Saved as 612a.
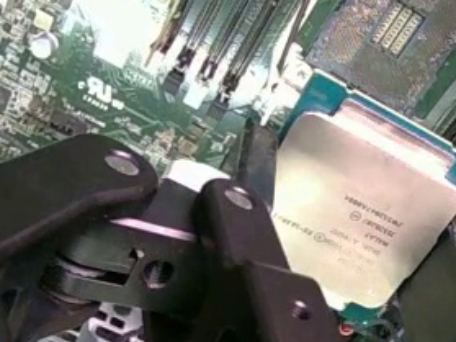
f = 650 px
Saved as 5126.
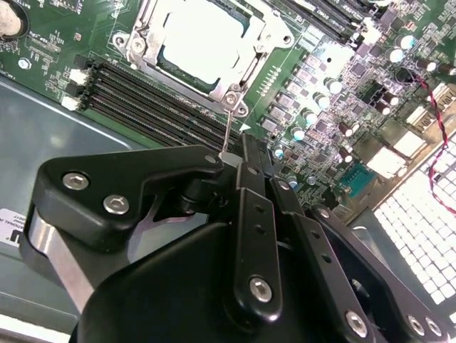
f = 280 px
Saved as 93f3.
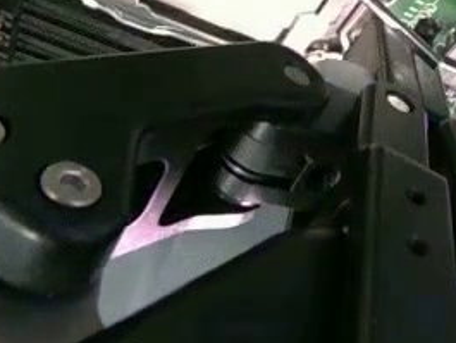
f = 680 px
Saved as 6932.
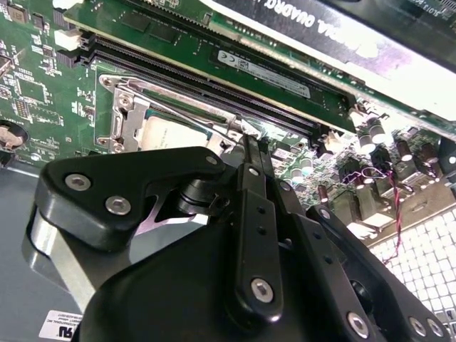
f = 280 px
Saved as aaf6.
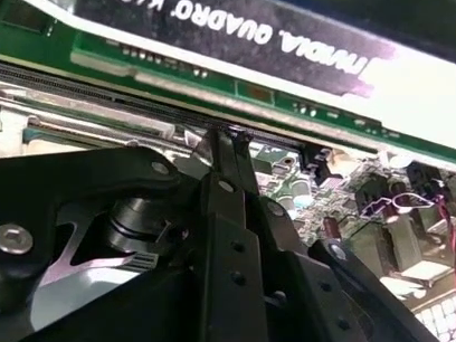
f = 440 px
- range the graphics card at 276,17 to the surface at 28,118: 124 mm
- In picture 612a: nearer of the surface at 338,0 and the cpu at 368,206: The cpu at 368,206
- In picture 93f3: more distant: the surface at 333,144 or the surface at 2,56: The surface at 2,56
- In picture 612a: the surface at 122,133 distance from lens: 299 mm
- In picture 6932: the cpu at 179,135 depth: 181 mm
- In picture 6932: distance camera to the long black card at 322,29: 63 mm
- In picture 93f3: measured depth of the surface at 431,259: 80 mm
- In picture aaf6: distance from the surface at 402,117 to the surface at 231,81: 24 mm
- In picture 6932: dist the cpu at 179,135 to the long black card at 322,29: 130 mm
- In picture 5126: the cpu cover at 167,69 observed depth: 187 mm
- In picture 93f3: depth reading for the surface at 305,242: 85 mm
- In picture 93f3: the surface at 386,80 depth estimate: 128 mm
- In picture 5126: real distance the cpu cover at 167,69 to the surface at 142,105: 34 mm
